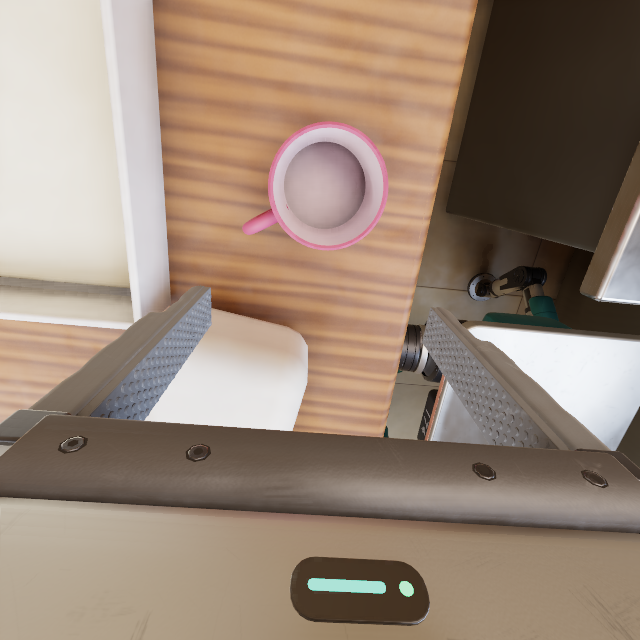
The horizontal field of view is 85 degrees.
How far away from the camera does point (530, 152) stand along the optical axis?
2.292 feet

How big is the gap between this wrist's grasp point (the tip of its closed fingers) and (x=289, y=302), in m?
0.197

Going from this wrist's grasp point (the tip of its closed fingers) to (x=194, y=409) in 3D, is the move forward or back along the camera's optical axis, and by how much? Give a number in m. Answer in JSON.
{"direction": "forward", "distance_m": 0.115}

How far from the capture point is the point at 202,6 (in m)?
0.297

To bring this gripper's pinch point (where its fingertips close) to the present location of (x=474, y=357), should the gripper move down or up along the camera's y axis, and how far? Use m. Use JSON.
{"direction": "down", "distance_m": 0.019}

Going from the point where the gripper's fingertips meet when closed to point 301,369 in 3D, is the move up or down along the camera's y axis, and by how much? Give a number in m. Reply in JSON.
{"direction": "down", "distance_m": 0.050}

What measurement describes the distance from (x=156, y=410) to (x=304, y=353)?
0.492 ft

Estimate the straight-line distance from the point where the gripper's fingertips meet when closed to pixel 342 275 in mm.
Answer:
190

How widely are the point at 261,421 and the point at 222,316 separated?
0.380 ft

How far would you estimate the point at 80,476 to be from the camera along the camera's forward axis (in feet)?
0.201

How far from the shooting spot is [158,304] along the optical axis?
0.361 meters

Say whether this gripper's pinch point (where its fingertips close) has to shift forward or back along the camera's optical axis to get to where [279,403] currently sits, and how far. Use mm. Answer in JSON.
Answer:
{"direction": "forward", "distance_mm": 116}

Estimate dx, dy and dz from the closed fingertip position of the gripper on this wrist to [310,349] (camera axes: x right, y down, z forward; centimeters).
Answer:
(-1.2, 3.9, 21.6)

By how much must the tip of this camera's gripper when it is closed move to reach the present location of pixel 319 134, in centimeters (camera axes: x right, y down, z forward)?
(-0.1, -14.9, 7.6)

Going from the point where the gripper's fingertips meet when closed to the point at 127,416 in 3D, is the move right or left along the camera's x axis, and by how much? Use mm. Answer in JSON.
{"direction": "left", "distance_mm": 63}

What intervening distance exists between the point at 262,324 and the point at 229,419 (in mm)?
103

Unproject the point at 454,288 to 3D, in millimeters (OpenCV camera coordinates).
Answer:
(472, -111, 1219)

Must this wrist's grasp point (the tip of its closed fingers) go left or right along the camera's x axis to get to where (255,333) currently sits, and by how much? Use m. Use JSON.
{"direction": "left", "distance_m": 0.065}

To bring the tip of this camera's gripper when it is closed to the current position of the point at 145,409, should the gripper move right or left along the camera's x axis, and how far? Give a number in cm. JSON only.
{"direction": "left", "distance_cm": 6.4}

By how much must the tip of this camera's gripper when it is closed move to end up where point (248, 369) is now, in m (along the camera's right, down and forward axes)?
(-0.065, 0.047, 0.105)
